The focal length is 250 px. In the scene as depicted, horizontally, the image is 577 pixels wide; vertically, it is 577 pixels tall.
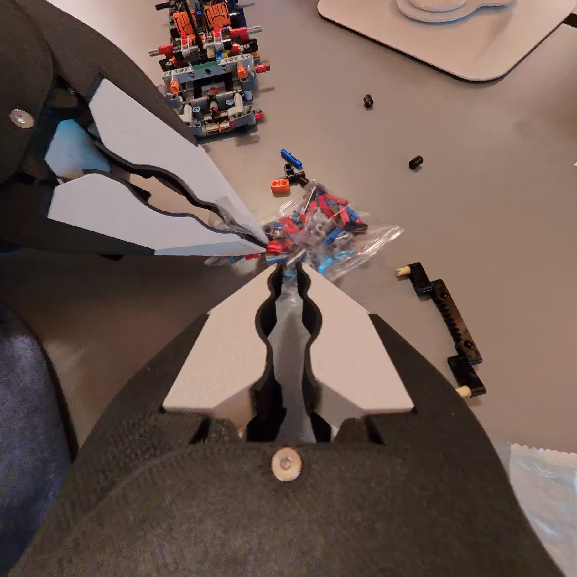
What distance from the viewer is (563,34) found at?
9.50 inches

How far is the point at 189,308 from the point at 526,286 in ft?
0.758

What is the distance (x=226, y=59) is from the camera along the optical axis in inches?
9.46

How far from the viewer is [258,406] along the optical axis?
0.073 meters

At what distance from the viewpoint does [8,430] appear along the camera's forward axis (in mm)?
132

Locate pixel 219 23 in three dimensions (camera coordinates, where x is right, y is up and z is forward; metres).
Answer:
(-0.073, 0.282, 0.270)

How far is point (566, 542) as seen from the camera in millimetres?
111

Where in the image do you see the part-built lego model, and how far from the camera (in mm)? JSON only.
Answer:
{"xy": [213, 70], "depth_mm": 240}

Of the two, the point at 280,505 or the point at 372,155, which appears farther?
the point at 372,155

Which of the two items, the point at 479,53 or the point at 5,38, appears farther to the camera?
the point at 479,53

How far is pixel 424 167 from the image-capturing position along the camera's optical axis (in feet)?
0.679

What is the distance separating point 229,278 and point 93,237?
0.090m

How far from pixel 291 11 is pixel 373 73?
0.496 feet

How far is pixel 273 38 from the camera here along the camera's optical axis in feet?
0.948

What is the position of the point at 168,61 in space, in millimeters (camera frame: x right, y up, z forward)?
(-122, 232, 260)

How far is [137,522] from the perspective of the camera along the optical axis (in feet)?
0.138

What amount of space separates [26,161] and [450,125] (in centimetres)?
28.6

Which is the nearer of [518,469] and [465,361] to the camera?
[518,469]
